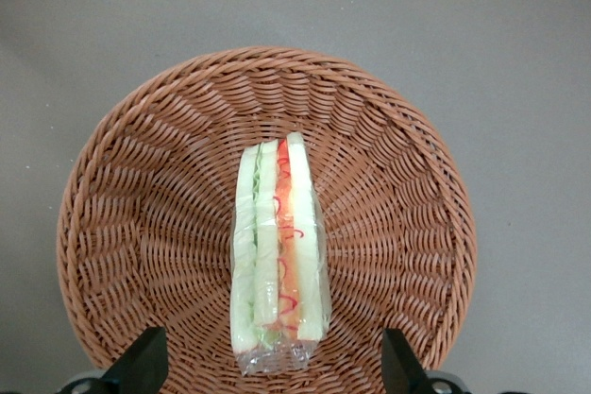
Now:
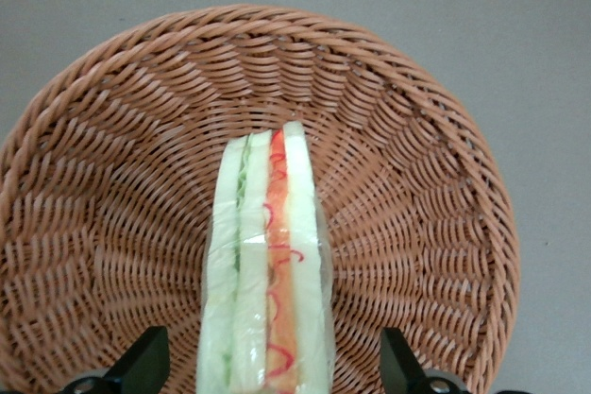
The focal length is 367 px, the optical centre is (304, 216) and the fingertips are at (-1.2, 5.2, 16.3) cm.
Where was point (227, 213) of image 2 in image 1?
[246, 204]
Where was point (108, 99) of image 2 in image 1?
[152, 121]
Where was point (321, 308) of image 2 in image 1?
[316, 268]
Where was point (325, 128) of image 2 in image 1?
[320, 136]
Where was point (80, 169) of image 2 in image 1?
[130, 175]
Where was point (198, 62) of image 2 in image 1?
[220, 90]
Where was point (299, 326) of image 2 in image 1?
[300, 280]
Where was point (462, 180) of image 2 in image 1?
[428, 174]
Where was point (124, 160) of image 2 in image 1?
[162, 166]
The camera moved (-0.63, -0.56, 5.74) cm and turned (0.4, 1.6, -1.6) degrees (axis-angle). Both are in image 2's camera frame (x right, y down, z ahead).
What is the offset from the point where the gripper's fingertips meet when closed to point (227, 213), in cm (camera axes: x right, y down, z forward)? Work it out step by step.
In image 1: (246, 204)
Lens distortion: small
Corrected for the turn = (246, 204) rotated by (-0.4, -1.6, 1.6) degrees = (236, 205)
Parallax in x = 236 − 227 = 9 px, too small to triangulate
Depth ≈ 16.3 cm
Right of the camera = (x − centre x) × depth ÷ focal length = (227 − 304) × 16.3 ÷ 367 = -3.4 cm
Down from the camera = (y − centre y) × depth ÷ focal length = (213 − 216) × 16.3 ÷ 367 = -0.1 cm
From the fingertips = (right, down, depth) − fingertips = (-3.4, -0.1, 16.3) − (-1.2, 5.2, 16.3) = (-2.2, -5.3, 0.0) cm
Between the fingers? no
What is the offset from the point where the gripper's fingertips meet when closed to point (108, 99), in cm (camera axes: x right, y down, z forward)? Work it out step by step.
In image 1: (152, 121)
Lens distortion: small
Corrected for the turn = (152, 121) rotated by (-0.4, -1.6, 1.6) degrees = (143, 118)
Parallax in x = 143 − 108 = 35 px
Pixels from centre = 143 − 304 = -161 px
Depth = (focal length × move right − pixels from centre × move ahead) ÷ parallax = (367 × (-0.63) − (-161) × 5.74) ÷ 35 = (-231.21 − (-924.14)) ÷ 35 = 692.93 ÷ 35 = 19.8 cm
Right of the camera ≈ -10.7 cm
Down from the camera ≈ -6.4 cm
From the fingertips = (right, down, depth) − fingertips = (-10.7, -6.4, 19.8) − (-1.2, 5.2, 16.3) = (-9.5, -11.6, 3.5) cm
Between the fingers? no
